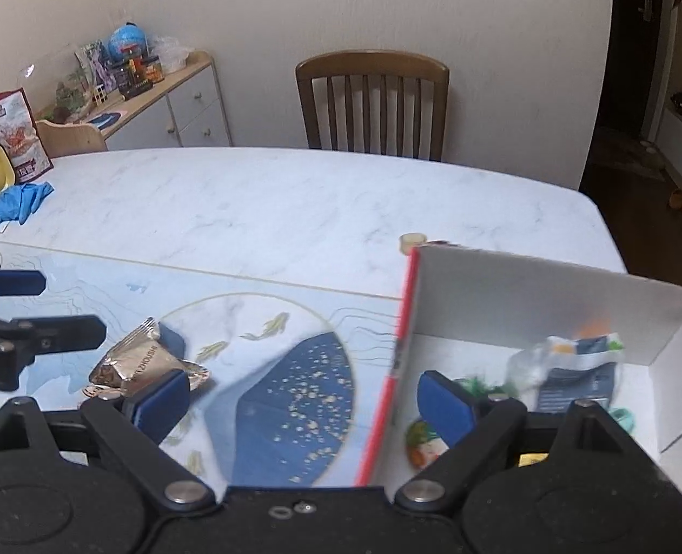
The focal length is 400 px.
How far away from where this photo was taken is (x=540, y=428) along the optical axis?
0.079m

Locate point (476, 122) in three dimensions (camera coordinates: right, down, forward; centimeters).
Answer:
(40.1, -45.1, 106.5)

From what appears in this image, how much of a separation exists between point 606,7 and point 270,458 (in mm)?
1236

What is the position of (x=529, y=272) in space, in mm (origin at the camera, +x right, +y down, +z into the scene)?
(139, -4, 272)

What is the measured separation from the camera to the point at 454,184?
1.680 feet

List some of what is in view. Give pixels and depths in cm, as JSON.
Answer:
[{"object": "red-and-white cardboard box", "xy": [548, 291], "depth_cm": 28.6}, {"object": "crinkled gold foil snack packet", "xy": [142, 362], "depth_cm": 29.8}, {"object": "dark label", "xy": [569, 373], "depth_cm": 26.0}, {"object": "bench", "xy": [293, 199], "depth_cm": 50.0}]

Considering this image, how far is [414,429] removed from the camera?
279mm

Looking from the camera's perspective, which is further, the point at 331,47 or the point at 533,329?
the point at 331,47

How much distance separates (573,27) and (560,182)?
504mm

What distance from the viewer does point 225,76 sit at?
1038mm

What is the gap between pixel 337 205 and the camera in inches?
19.16

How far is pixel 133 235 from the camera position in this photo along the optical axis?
472 mm

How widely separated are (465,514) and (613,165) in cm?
255.7

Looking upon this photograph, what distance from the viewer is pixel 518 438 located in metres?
0.079

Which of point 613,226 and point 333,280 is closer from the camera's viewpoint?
point 333,280

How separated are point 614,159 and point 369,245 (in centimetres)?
228.0

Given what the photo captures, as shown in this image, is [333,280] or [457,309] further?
[333,280]

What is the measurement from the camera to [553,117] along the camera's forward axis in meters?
0.987
